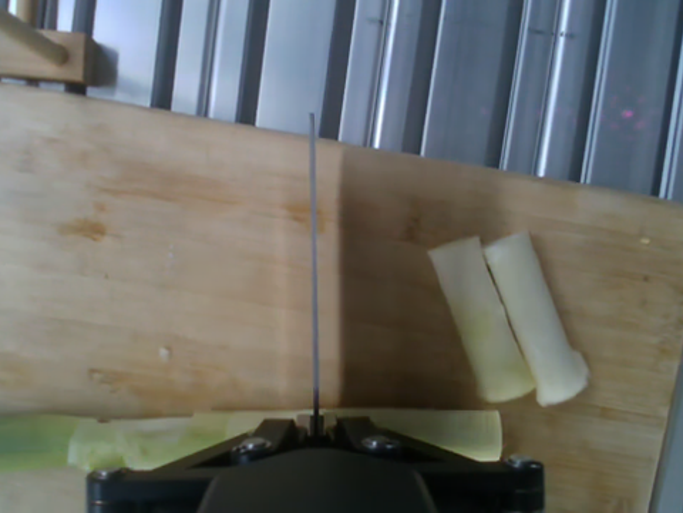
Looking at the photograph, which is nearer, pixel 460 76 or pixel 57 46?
pixel 57 46

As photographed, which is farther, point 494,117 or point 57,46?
point 494,117

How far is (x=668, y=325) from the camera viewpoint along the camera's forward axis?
0.296m

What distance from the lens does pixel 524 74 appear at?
0.300 metres

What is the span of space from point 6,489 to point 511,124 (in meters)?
0.284

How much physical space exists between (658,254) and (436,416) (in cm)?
12.4

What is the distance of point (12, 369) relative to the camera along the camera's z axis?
287 millimetres

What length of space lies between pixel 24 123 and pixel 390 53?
0.546 feet

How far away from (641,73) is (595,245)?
0.085 meters

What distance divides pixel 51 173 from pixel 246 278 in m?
0.097

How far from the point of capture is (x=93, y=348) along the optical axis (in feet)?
0.945

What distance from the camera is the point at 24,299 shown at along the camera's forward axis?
28.6 cm

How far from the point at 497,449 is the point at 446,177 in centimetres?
12.1

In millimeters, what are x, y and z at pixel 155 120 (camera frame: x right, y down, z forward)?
(-82, -60, 283)

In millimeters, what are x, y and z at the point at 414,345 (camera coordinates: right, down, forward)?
(33, 40, 293)

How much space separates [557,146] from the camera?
11.93 inches

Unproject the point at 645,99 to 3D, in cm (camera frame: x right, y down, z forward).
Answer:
(14.2, -7.3, 30.4)

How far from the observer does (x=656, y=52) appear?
303 millimetres

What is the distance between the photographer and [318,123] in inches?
11.71

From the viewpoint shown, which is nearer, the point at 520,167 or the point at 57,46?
the point at 57,46

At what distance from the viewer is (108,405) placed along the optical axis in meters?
0.289
